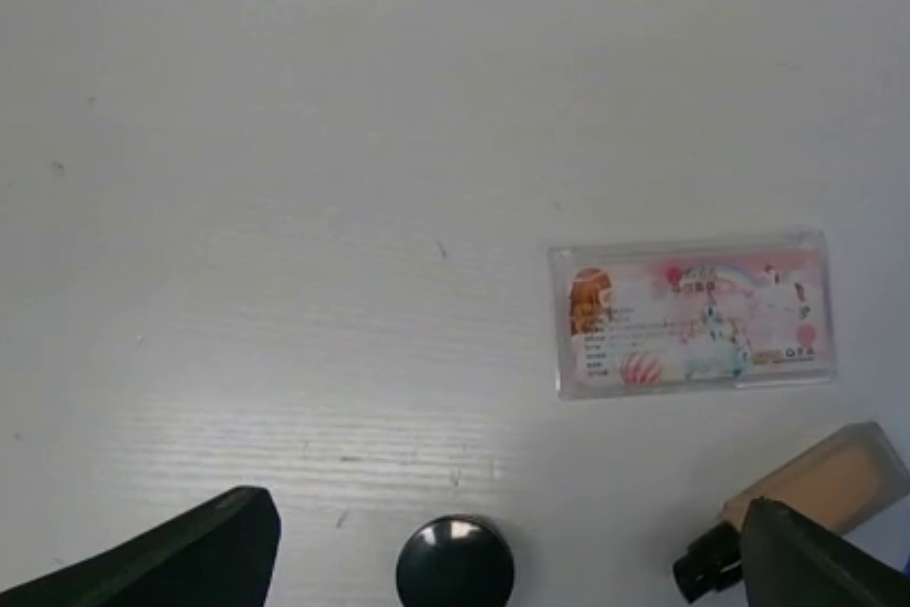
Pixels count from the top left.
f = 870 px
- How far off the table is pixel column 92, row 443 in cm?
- Its height is 0.0cm.
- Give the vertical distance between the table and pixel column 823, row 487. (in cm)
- Its height is 2.9cm.
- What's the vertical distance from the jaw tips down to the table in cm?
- I'd estimate 21.5cm.
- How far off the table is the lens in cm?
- The camera is at 36.5cm.
